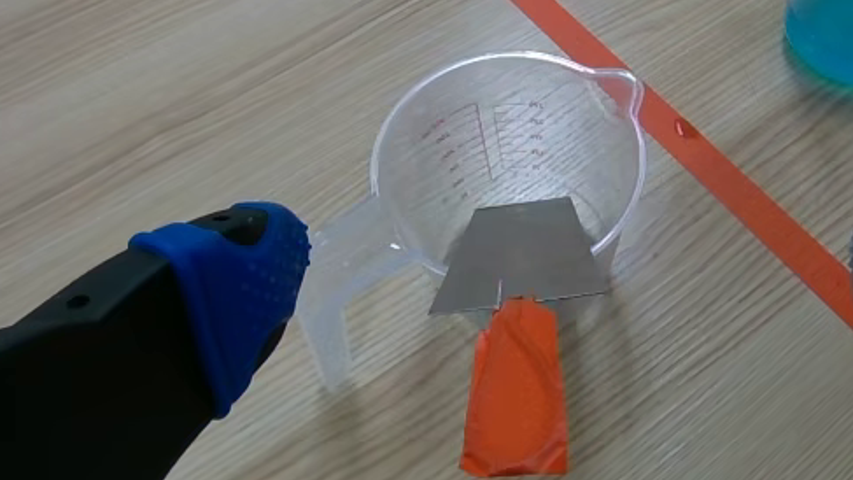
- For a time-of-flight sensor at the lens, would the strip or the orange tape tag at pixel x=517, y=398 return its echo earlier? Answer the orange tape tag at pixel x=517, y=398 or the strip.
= the orange tape tag
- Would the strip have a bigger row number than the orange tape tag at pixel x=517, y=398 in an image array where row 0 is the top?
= no
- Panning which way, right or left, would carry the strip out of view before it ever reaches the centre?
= left
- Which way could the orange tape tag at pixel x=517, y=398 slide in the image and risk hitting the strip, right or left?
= right
